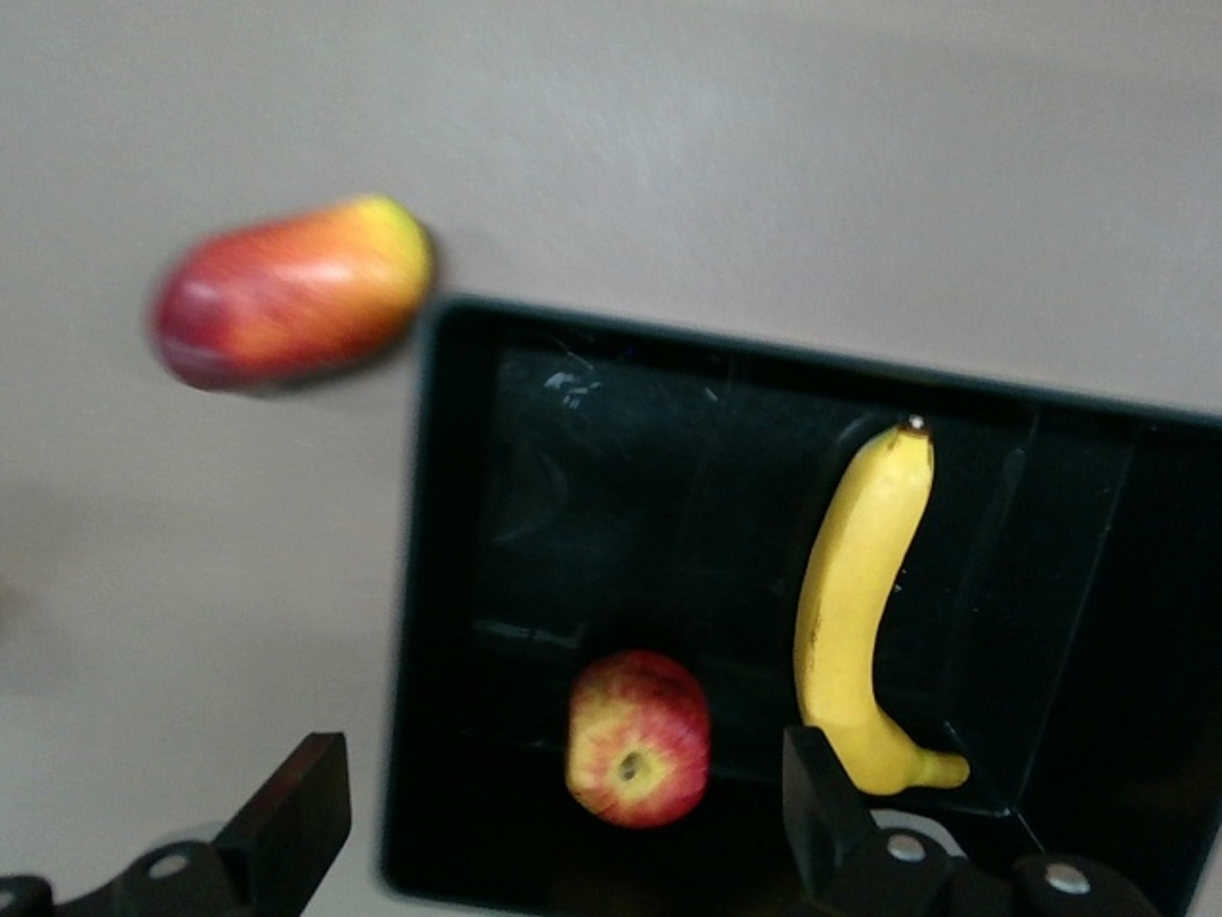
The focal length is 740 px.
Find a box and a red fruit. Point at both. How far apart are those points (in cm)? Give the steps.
Box: at (625, 482), depth ≈ 35.6 cm
Red fruit: at (638, 707), depth ≈ 32.2 cm
Offset in the image plane ≈ 9.8 cm
Depth offset = 35.6 − 32.2 = 3.4 cm
Straight-line distance = √(offset in the image plane² + depth offset²) = √(9.8² + 3.4²) = 10.4 cm
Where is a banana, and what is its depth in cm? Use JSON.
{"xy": [875, 511], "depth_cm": 32.2}
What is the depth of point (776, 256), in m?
0.33
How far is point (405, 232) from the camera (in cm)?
30.0
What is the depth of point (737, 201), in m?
0.33
